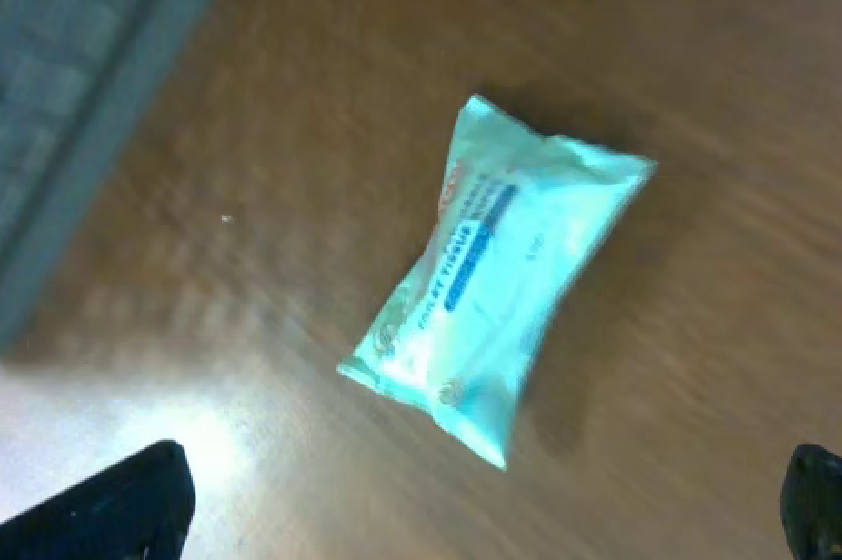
Q1. how much do we translate the arm in the plane at right angles to the fingers to target the packet at (x=541, y=190)
In millimetres, please. A rough figure will do. Use a full sentence.
A1. To center the packet at (x=541, y=190) on the tool axis, the gripper moves 20 mm to the right and 8 mm up.

Q2. What's the approach distance from the fingertips to the packet at (x=541, y=190)? In millimetres, please. A rough figure will do. Use a full sentence.
A2. In the gripper's forward direction, the gap from the tips to the packet at (x=541, y=190) measures 126 mm.

